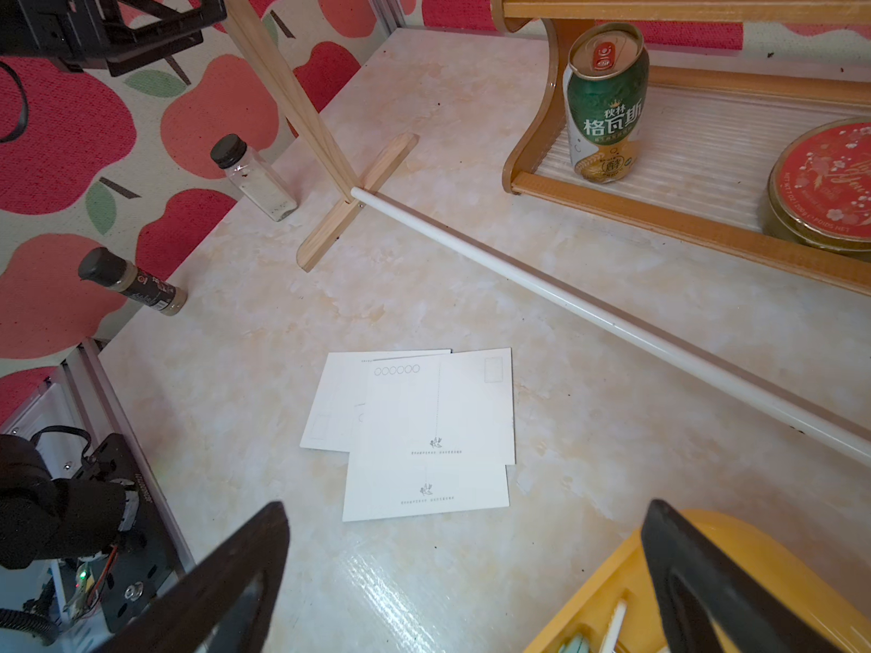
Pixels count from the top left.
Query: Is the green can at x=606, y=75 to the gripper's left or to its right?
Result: right
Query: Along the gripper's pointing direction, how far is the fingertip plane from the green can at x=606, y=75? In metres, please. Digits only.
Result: 0.256
